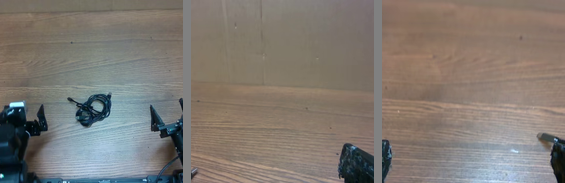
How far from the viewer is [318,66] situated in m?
0.593

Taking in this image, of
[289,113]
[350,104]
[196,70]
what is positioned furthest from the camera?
[196,70]

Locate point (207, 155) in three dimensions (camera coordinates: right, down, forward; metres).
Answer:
(-0.152, 0.131, 0.320)

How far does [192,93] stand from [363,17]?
0.620 meters

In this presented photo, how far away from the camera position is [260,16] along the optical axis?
55.3 centimetres

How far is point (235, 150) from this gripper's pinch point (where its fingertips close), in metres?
0.272

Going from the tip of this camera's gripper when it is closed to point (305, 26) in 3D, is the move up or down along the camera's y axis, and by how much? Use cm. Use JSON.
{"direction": "up", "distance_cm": 24.7}

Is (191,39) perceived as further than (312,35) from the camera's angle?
Yes

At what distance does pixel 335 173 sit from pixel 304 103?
0.247 m

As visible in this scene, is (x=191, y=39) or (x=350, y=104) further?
(x=191, y=39)

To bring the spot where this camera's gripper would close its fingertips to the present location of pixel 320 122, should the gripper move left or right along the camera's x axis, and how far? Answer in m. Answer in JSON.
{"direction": "right", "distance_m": 0.107}

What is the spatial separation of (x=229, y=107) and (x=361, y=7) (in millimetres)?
488

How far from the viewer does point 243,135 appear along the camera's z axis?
379 millimetres

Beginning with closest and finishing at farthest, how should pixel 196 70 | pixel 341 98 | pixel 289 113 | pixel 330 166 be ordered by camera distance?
pixel 330 166 < pixel 289 113 < pixel 341 98 < pixel 196 70

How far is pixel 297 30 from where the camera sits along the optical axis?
555mm

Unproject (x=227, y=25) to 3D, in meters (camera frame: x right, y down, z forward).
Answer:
(-0.199, -0.242, 0.578)

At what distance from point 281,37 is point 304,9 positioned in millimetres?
109

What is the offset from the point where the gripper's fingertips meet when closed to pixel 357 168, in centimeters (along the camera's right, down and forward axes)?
(4.9, 0.3, -0.8)

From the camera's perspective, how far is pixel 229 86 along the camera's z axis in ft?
2.102

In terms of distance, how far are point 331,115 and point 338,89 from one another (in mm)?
178

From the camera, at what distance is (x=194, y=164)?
0.298 meters

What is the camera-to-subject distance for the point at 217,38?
603 mm

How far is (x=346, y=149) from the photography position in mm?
96

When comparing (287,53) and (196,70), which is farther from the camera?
(196,70)

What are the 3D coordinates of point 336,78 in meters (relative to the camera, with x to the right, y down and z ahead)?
(0.184, -0.045, 0.602)

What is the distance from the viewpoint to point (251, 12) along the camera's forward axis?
551 mm

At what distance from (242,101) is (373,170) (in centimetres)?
48.2
